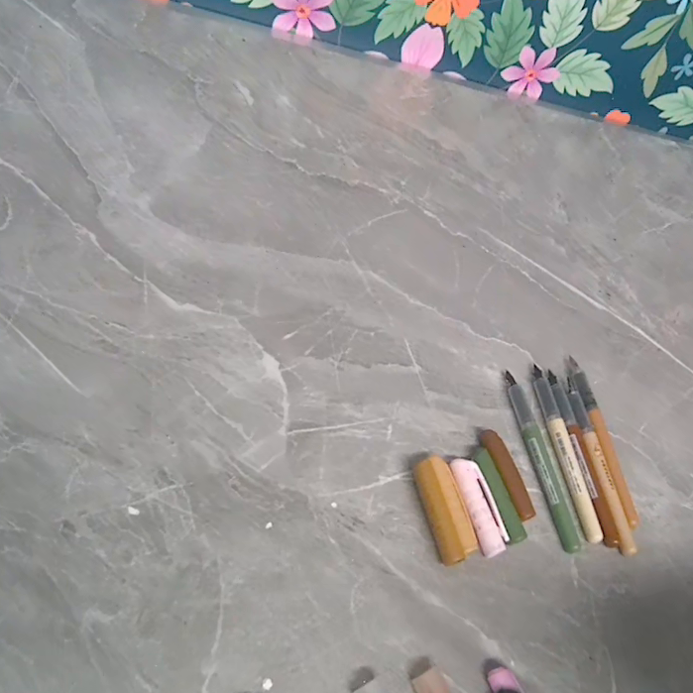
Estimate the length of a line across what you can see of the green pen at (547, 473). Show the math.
Actual size ≈ 12.0 cm
Edges: (511, 374), (577, 552)
Size in the image = √((577 - 511)² + (552 - 374)²) = 190 px
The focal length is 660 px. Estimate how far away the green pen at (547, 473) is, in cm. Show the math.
Depth = focal length × actual size / size in the image = 660 × 12.0 / 190 = 41.7 cm
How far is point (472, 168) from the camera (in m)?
0.588
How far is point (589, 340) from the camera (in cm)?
52.9
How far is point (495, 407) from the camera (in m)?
0.459
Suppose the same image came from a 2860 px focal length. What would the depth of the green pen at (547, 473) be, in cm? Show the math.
Depth = focal length × actual size / size in the image = 2860 × 12.0 / 190 = 180.6 cm
